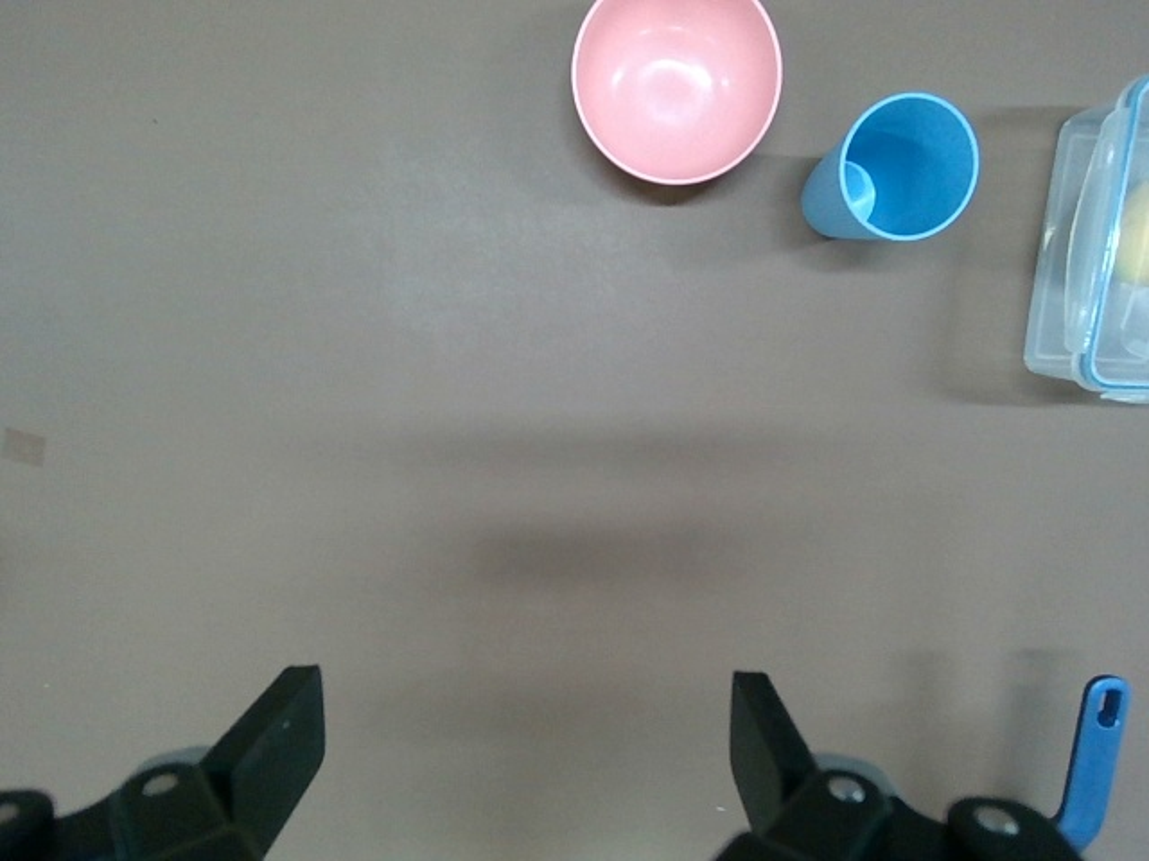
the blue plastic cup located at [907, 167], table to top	10.3 cm.
